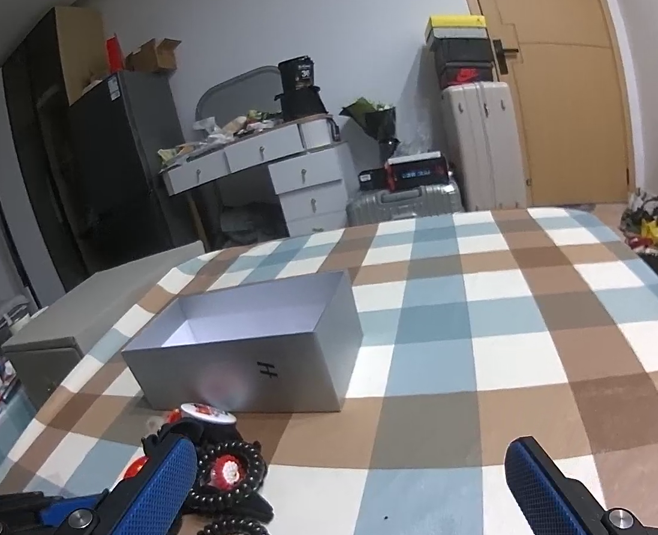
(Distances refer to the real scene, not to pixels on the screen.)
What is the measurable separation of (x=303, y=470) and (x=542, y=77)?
2.301 m

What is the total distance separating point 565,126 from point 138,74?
2.511m

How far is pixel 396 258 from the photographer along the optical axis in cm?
48.0

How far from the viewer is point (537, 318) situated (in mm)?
274

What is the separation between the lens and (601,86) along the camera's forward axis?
158.2cm

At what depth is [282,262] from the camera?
595 millimetres

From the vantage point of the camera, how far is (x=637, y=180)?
168.5 centimetres

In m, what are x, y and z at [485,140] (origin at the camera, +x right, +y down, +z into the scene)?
(0.666, -0.580, 1.459)

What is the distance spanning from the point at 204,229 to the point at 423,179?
1.298m

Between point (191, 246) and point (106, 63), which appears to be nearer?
point (191, 246)

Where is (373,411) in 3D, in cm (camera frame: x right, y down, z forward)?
(2.9, 9.4, 22.8)

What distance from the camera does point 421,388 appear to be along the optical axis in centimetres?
23.7

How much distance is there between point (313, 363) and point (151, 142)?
2.140m

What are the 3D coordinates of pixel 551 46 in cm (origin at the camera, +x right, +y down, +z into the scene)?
(122.9, -136.4, 158.8)

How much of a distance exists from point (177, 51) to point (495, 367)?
2618 mm

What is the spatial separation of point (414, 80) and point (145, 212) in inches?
66.22

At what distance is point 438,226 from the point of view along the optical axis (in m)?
0.570

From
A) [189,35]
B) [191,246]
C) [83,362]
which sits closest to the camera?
[83,362]

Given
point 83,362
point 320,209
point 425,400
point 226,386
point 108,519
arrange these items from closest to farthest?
1. point 108,519
2. point 425,400
3. point 226,386
4. point 83,362
5. point 320,209

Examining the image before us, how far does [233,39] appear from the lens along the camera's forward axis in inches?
76.53

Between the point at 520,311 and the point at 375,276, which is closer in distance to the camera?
the point at 520,311

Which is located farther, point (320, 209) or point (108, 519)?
point (320, 209)

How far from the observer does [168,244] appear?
6.581 feet
